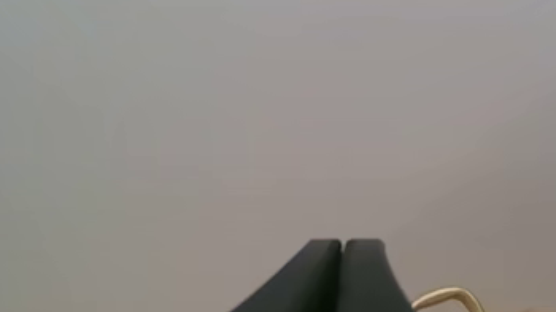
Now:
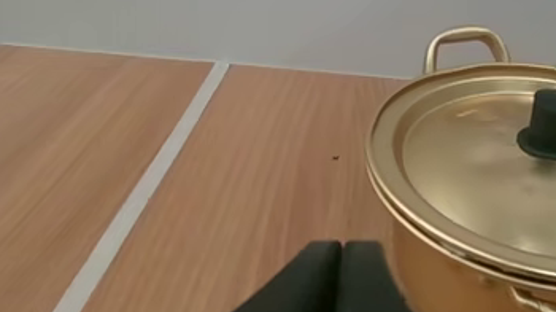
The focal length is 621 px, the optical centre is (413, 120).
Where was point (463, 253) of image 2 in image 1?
out of view
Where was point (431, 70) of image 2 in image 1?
out of view
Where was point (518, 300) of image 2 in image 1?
out of view
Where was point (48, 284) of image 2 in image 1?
out of view
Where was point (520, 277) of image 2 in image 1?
out of view
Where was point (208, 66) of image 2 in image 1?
out of view
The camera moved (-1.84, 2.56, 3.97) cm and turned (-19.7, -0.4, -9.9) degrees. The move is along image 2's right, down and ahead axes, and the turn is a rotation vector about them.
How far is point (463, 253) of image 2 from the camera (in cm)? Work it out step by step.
Match in image 1: out of view, so can't triangulate
Estimated depth ≈ 23.1 cm
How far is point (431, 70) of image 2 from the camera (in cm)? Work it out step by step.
Match in image 1: out of view, so can't triangulate
Estimated depth ≈ 35.5 cm
